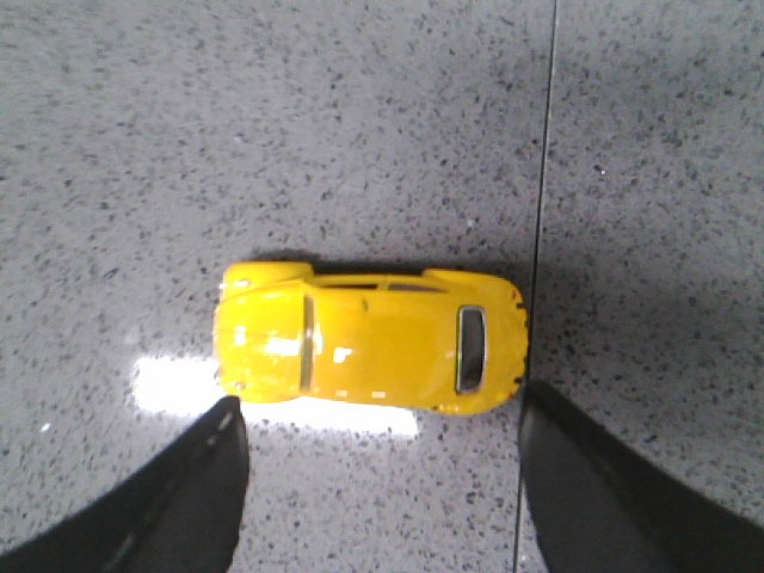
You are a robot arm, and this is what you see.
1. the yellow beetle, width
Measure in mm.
Maybe 39 millimetres.
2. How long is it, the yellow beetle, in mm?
Around 103 millimetres, longest side.
